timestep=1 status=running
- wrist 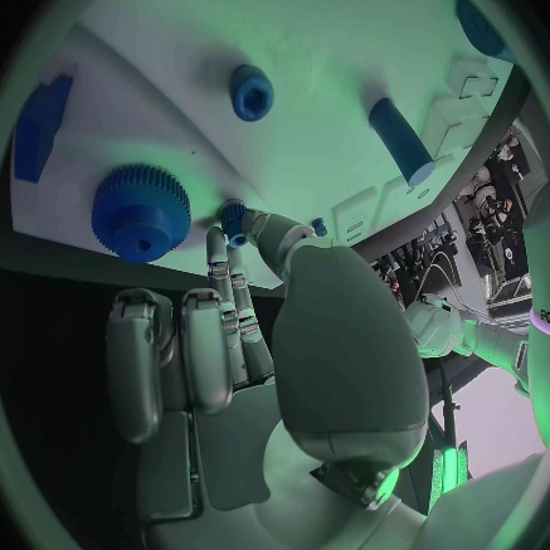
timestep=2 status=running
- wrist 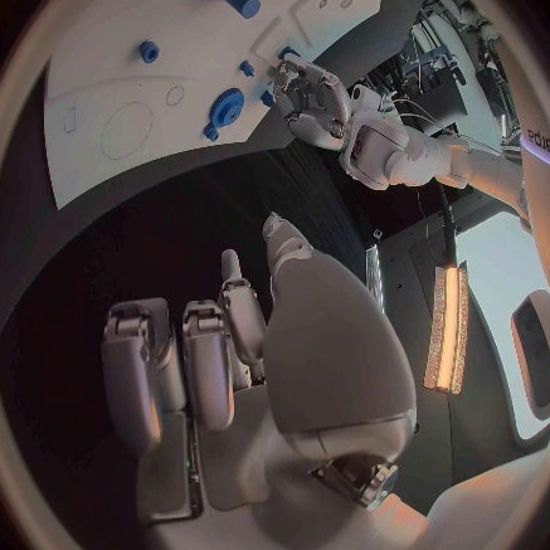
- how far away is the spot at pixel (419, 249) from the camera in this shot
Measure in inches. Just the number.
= 71.9
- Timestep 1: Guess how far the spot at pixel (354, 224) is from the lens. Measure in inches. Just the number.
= 8.4
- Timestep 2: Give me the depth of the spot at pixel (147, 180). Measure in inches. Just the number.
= 9.6
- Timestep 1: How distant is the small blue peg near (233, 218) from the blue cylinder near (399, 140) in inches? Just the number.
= 4.3
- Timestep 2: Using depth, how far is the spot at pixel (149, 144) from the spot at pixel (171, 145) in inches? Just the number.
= 1.8
